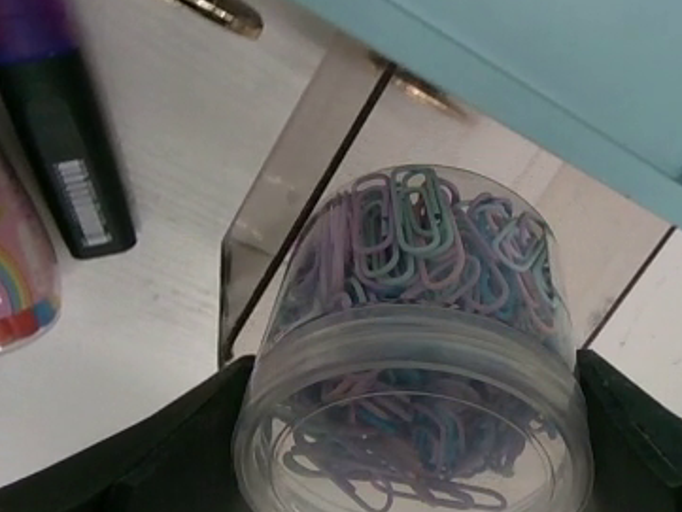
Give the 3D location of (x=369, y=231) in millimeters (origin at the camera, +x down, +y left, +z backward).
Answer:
(-4, -5, -132)

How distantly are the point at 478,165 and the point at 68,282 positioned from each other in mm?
166

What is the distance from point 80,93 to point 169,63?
31 millimetres

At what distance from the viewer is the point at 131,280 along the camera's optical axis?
0.30 meters

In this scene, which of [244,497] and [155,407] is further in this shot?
[155,407]

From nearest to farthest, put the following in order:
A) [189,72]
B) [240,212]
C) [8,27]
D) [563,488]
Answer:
1. [563,488]
2. [8,27]
3. [189,72]
4. [240,212]

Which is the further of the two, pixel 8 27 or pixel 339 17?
pixel 8 27

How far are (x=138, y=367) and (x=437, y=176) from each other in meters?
0.21

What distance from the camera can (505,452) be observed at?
11.7 cm

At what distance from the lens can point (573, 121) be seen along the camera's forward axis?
0.464ft

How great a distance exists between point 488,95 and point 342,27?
0.097ft

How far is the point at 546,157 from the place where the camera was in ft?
1.00

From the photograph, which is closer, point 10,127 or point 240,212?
point 10,127

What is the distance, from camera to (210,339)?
1.050 ft

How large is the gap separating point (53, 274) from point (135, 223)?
36 millimetres

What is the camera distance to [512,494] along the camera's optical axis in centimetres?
12.1

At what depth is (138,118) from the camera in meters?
0.28

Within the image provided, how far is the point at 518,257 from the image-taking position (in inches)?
5.10

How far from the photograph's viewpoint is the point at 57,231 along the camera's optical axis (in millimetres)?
292

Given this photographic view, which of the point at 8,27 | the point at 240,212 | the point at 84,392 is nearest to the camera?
the point at 8,27

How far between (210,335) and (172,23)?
4.91 inches

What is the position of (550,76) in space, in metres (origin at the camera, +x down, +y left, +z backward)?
(-0.034, -0.040, -0.138)

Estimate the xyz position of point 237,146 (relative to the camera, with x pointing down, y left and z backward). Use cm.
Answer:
(-4.0, 3.8, -28.5)
